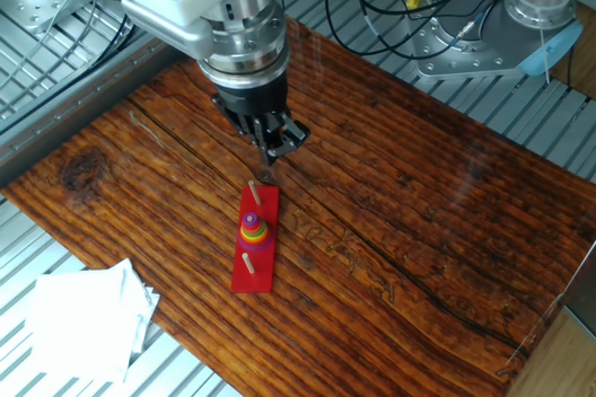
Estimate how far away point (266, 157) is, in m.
0.632
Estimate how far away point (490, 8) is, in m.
0.896
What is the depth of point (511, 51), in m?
0.895
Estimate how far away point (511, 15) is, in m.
0.844
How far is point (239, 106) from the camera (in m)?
0.520
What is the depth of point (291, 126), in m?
0.559
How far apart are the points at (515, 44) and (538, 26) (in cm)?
5.8
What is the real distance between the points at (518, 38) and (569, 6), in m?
0.091
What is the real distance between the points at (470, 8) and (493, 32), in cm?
6.2
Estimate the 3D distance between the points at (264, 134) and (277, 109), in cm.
5.1
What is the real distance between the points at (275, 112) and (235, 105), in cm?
4.3
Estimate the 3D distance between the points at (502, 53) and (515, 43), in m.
0.046
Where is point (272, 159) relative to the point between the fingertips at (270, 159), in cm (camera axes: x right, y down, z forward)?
0.6, 0.1, -2.0
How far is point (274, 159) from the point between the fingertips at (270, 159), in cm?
2.2
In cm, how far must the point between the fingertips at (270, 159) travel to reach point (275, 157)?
2.3
